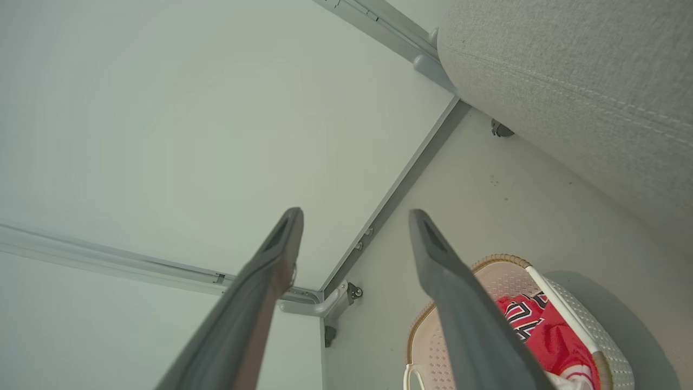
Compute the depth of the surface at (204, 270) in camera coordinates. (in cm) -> 101.6 cm
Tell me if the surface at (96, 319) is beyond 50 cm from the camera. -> yes
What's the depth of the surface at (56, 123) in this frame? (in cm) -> 65.9 cm
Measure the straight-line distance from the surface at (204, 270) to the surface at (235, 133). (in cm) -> 58.5 cm
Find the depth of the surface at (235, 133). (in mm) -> 739 mm
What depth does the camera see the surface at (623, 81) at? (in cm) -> 16.2 cm
